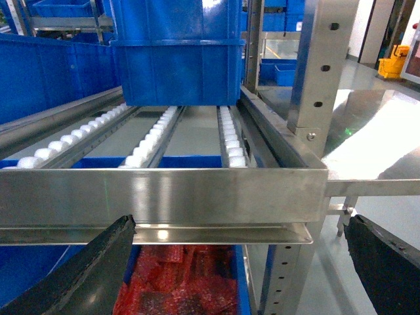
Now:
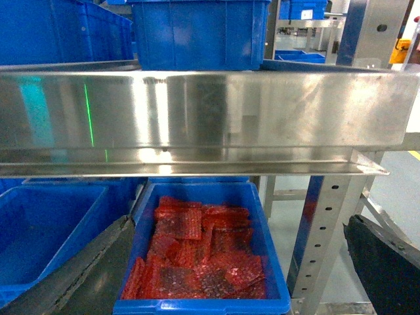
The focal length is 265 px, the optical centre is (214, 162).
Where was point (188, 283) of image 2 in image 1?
[165, 307]
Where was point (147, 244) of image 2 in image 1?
[131, 266]
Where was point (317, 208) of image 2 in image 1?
[277, 247]
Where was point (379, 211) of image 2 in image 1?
hidden
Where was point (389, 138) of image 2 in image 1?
[306, 217]
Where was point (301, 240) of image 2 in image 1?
[268, 271]
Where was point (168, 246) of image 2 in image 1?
[151, 269]
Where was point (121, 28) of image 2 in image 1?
[111, 57]
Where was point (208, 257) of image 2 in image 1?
[187, 281]
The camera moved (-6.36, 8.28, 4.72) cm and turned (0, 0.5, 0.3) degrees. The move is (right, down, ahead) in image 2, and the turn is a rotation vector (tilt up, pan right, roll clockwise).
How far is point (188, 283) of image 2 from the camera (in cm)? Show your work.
Same point in image 1: (165, 307)
Lens distortion: small
With the camera's turn undone = (165, 307) rotated by (0, -0.5, -0.3) degrees = (163, 307)
Disparity in x = 163 - 188 = -25 px
Pixels from centre = 163 - 214 = -51 px
Depth = (focal length × move right - pixels from centre × move ahead) / disparity = (265 × (-6.36) - (-51) × 4.72) / (-25) = (-1685.4 - (-240.72)) / (-25) = -1444.68 / (-25) = 57.8 cm
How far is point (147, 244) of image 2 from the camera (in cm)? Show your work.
Same point in image 1: (131, 266)
Lens distortion: small
With the camera's turn undone = (131, 266) rotated by (0, -0.5, -0.3) degrees = (129, 267)
Disparity in y = 267 - 244 = 23 px
Pixels from centre = 267 - 162 = 105 px
Depth = (focal length × move down - pixels from centre × move ahead) / disparity = (265 × 8.28 - 105 × 4.72) / 23 = (2194.2 - 495.6) / 23 = 1698.6 / 23 = 73.9 cm
